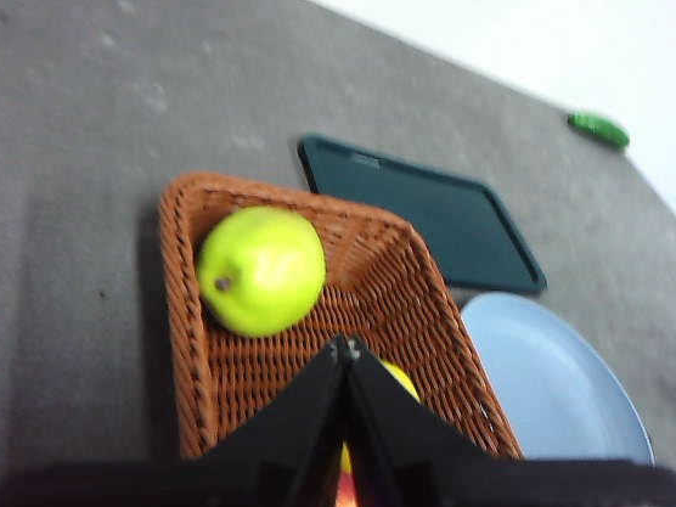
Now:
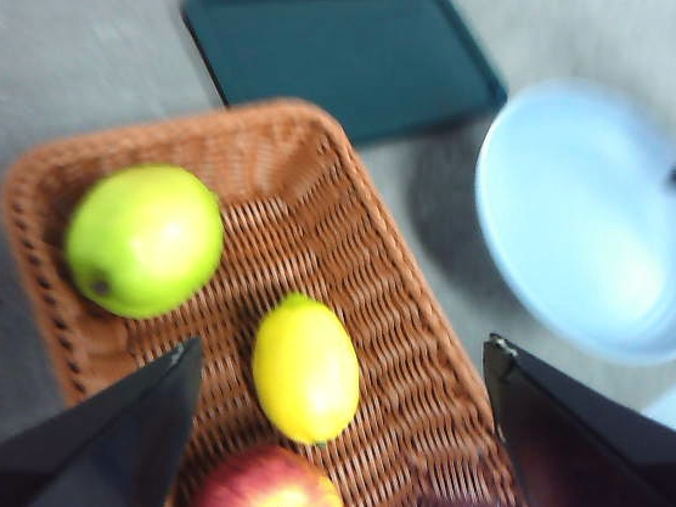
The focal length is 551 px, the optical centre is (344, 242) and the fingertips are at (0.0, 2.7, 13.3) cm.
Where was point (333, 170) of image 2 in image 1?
[412, 273]
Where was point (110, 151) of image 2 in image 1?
[247, 194]
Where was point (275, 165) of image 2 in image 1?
[360, 259]
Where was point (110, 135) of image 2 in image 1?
[251, 184]
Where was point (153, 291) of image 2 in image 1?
[265, 301]
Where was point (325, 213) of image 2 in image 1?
[397, 311]
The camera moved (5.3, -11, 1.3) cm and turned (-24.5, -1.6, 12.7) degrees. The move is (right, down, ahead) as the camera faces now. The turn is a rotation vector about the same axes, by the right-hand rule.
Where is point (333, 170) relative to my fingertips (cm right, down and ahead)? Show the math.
Match in image 1: (412, 273)
Lens distortion: small
Without the rotation = (412, 273) rotated by (24.5, 1.6, -12.7) degrees = (411, 9)
Parallax in y = 9 - 170 = -161 px
Pixels from centre = 9 - 242 = -233 px
Depth = (focal length * move down - pixels from centre * move ahead) / parallax = (551 * (-11) - (-233) * 1.3) / (-161) = (-6061 - (-302.9)) / (-161) = -5758.1 / (-161) = 35.8 cm
Right of the camera = (x - centre x) * depth / focal length = (333 - 344) * 35.8 / 551 = -0.7 cm
Down from the camera = (y - centre y) * depth / focal length = (170 - 242) * 35.8 / 551 = -4.7 cm
Offset = (right, down, depth) - fingertips = (-0.7, -4.7, 35.8) - (0.0, 2.7, 13.3) = (-0.7, -7.4, 22.5) cm
If I closed now, would that point be between the fingertips? no
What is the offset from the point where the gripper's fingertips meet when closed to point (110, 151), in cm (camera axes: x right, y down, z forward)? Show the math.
Match in image 1: (247, 194)
Lens distortion: small
Without the rotation = (247, 194) rotated by (24.5, 1.6, -12.7) degrees = (213, -41)
Parallax in y = -41 - 151 = -192 px
Pixels from centre = -41 - 242 = -283 px
Depth = (focal length * move down - pixels from centre * move ahead) / parallax = (551 * (-11) - (-283) * 1.3) / (-192) = (-6061 - (-367.9)) / (-192) = -5693.1 / (-192) = 29.7 cm
Right of the camera = (x - centre x) * depth / focal length = (110 - 344) * 29.7 / 551 = -12.6 cm
Down from the camera = (y - centre y) * depth / focal length = (151 - 242) * 29.7 / 551 = -4.9 cm
Offset = (right, down, depth) - fingertips = (-12.6, -4.9, 29.7) - (0.0, 2.7, 13.3) = (-12.6, -7.6, 16.4) cm
If I closed now, would that point be between the fingertips? no
